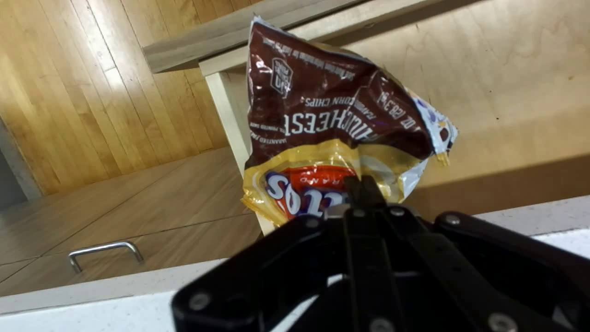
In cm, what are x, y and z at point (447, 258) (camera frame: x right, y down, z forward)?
(4.2, 2.6, 9.5)

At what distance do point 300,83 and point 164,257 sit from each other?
0.336 metres

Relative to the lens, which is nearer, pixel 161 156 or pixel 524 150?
pixel 524 150

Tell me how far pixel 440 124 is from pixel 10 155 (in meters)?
1.670

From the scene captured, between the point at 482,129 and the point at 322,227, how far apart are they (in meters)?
0.259

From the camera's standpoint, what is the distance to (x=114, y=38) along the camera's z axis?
3.646ft

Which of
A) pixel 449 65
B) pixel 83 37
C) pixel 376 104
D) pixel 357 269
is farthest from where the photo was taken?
pixel 83 37

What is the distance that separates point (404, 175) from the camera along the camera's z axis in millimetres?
161

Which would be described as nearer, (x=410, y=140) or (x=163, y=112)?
(x=410, y=140)

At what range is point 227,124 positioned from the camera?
27.5cm

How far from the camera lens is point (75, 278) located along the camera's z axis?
0.420 meters

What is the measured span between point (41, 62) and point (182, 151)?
599mm

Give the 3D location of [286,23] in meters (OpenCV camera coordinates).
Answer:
(-0.007, -0.098, 0.233)

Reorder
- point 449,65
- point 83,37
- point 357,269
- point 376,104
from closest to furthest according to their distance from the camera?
1. point 357,269
2. point 376,104
3. point 449,65
4. point 83,37

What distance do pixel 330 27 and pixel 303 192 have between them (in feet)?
0.439

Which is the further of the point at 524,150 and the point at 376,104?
the point at 524,150

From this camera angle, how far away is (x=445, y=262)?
0.306 feet

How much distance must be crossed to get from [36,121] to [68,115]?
0.152m

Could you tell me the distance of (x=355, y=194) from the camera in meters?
0.147

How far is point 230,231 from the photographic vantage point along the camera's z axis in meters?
0.431

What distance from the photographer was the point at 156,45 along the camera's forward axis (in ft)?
0.823

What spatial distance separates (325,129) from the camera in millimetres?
160

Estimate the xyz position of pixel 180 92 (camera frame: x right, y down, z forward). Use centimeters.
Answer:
(-38.3, -24.1, 110.8)
